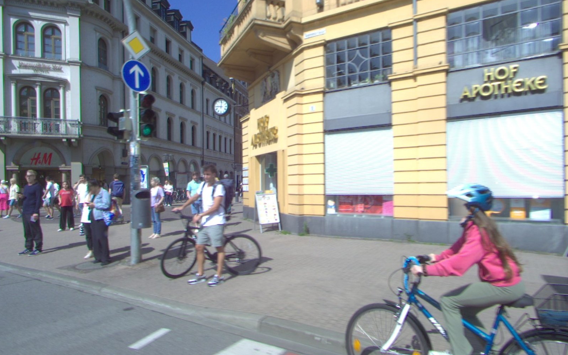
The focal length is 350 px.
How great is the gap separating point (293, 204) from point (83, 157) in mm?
19342

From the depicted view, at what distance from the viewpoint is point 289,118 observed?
10154 millimetres

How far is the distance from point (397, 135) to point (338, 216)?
2500mm

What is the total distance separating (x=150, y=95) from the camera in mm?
6662

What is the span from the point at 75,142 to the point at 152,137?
19.0 metres

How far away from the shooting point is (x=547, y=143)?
6913 millimetres

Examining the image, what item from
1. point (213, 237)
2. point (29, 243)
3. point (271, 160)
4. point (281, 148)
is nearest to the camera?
point (213, 237)

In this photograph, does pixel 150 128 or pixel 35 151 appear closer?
pixel 150 128

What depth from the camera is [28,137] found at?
22.0 metres

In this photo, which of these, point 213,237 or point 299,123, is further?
point 299,123

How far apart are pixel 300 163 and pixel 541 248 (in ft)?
18.7

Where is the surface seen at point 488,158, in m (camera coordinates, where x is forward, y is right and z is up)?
(7.44, 4.38, 0.40)

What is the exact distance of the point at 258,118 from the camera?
41.0 ft

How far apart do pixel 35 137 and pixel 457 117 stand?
959 inches

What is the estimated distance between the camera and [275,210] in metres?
10.5

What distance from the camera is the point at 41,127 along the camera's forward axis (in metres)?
22.3

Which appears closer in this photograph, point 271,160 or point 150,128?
point 150,128

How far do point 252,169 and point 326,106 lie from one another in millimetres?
4782

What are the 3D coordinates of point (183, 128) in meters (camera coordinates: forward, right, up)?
(36.59, -10.51, 4.95)

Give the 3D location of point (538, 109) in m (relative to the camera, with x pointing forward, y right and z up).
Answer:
(6.95, 5.07, 1.31)

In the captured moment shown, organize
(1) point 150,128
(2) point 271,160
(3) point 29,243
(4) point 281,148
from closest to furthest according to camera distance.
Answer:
(1) point 150,128
(3) point 29,243
(4) point 281,148
(2) point 271,160

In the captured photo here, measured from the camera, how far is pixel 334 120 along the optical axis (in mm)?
9290

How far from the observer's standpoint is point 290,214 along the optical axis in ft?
33.5
